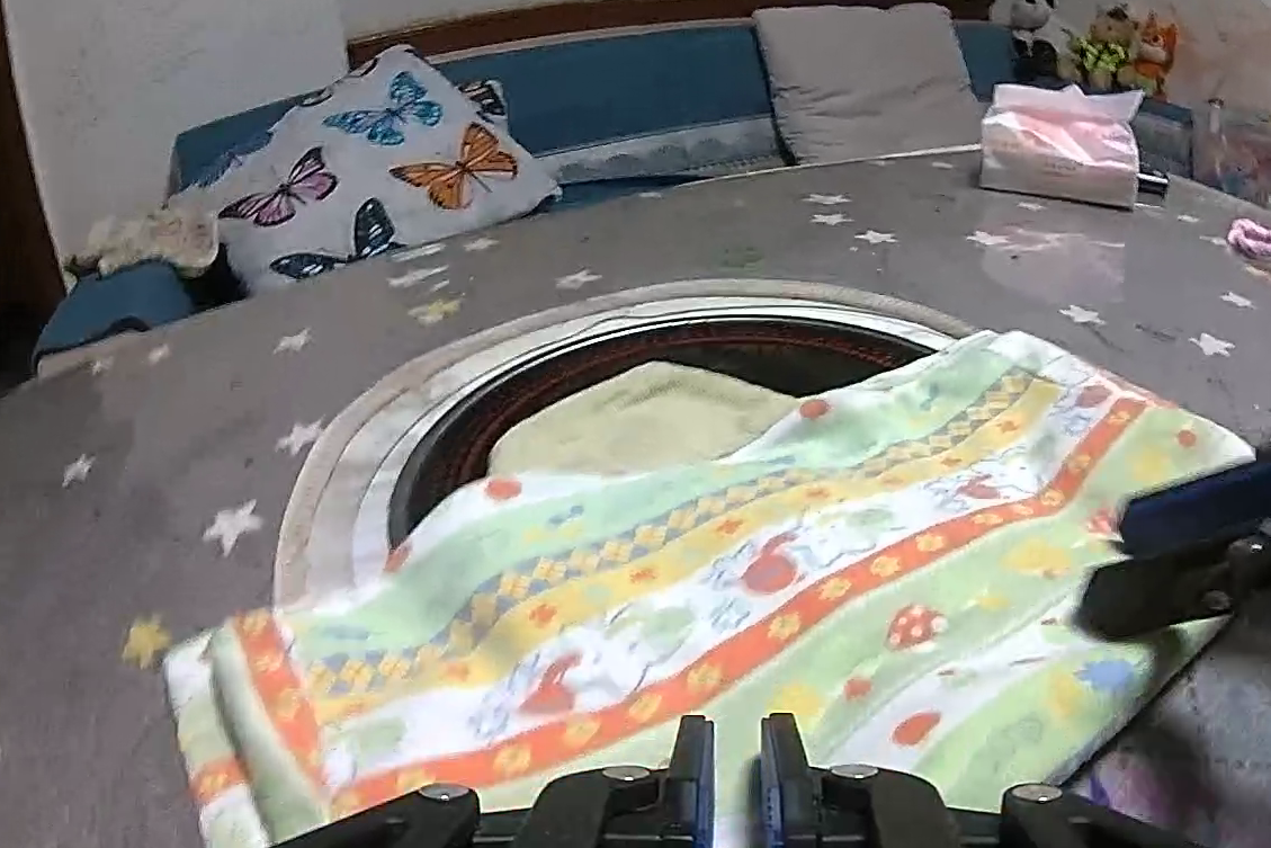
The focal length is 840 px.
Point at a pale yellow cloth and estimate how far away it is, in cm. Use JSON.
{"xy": [638, 419], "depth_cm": 29.5}
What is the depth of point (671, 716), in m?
0.179
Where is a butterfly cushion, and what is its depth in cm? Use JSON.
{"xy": [368, 166], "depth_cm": 130.6}
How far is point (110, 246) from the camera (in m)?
1.056
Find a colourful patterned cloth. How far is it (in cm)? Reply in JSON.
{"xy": [706, 577], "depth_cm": 21.3}
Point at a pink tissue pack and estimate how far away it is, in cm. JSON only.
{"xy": [1061, 149], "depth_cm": 53.8}
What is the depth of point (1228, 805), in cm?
16.5
